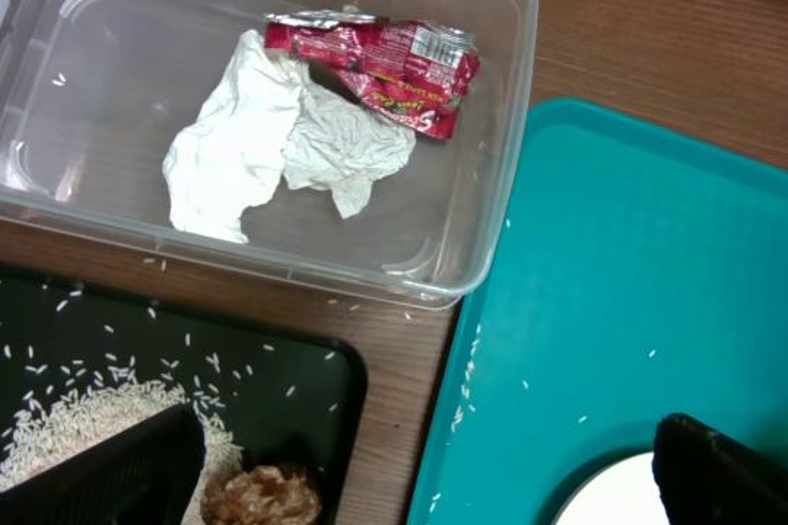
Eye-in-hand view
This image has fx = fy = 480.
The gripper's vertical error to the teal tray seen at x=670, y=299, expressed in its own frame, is 11 cm down.
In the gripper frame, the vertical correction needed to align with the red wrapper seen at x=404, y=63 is 5 cm up.
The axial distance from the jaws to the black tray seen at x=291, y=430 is 15 cm.
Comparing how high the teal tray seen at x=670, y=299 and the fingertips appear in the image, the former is higher.
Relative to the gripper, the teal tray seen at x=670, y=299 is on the right.
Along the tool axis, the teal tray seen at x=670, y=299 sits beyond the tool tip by 23 cm.
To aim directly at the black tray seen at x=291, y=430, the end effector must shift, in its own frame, down.
